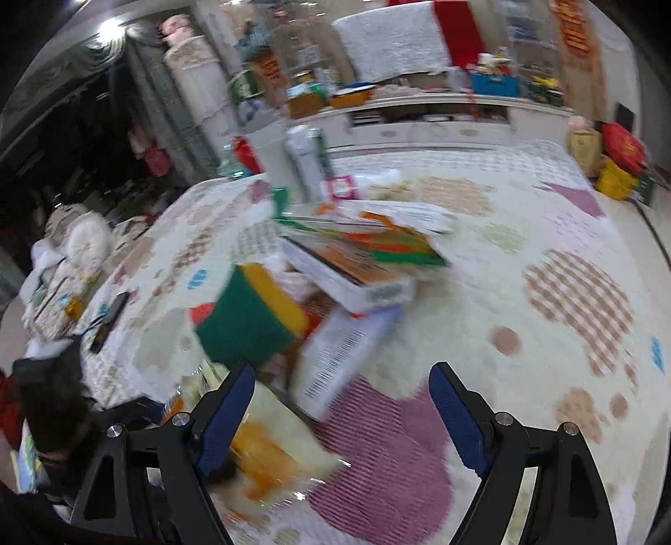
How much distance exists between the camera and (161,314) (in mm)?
341

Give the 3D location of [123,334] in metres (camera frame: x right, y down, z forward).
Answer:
(-0.393, 0.066, 0.351)

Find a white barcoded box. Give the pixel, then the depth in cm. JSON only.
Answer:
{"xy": [348, 356], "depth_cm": 18.3}

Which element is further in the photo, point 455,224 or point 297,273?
point 455,224

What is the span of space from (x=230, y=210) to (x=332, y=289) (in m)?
0.41

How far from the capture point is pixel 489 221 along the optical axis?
25.8 centimetres

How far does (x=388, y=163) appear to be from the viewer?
0.43m

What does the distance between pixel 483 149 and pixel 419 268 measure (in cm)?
163.0

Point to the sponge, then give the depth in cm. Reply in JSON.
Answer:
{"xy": [248, 323], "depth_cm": 17.2}

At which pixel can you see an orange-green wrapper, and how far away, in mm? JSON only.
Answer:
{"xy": [390, 243], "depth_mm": 179}

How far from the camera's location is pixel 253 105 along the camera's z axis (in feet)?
5.69

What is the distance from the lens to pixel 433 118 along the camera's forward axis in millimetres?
1296

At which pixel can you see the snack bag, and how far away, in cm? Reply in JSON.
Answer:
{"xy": [277, 453], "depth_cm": 12.9}

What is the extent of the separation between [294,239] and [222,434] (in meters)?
0.20

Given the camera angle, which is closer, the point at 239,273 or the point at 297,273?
the point at 239,273

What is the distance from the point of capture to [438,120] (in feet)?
4.12

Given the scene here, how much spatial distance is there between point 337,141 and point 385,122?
386 millimetres

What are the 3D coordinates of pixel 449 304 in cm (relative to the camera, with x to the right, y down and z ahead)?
(9.6, 0.5, 20.8)

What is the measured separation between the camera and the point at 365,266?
17.6 centimetres

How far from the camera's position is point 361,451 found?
15.4 centimetres

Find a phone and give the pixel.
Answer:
(109,323)
